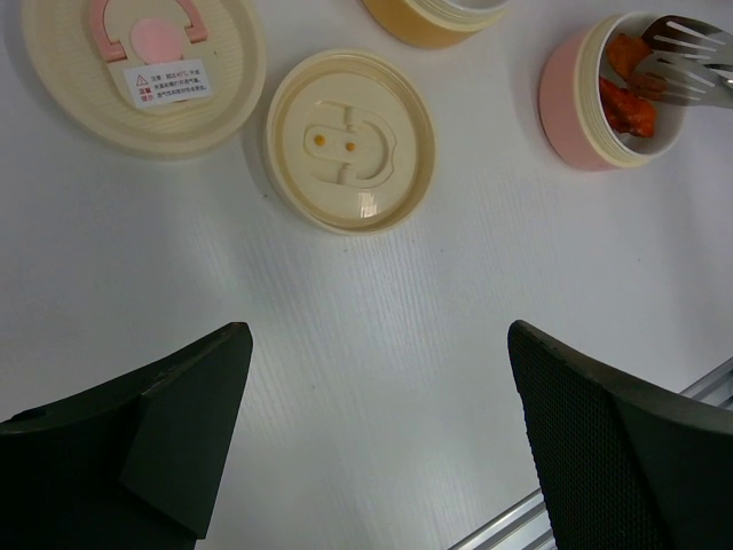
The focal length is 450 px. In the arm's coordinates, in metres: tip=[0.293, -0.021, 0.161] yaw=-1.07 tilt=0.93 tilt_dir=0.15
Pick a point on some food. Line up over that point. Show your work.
Food: pixel (630, 114)
Where the gripper would land: (283, 303)
Offset right in the picture ≈ 0.267 m
Offset up in the picture ≈ 0.142 m
Picture right, in the arm's axes = (cos(yaw), sin(yaw)) = (cos(-1.07), sin(-1.07)) = (0.480, -0.877)
Picture up, in the arm's axes = (-sin(yaw), cos(yaw)) = (0.877, 0.480)
Move = offset right × picture right + offset up × picture up = 0.267 × (0.480, -0.877) + 0.142 × (0.877, 0.480) = (0.253, -0.166) m
New position = tip + move = (0.293, -0.021) + (0.253, -0.166) = (0.546, -0.187) m
Distance to move = √(0.253² + (-0.166)²) = 0.303 m
Already lined up (within 0.02 m)? 0.303 ≥ 0.02, so no
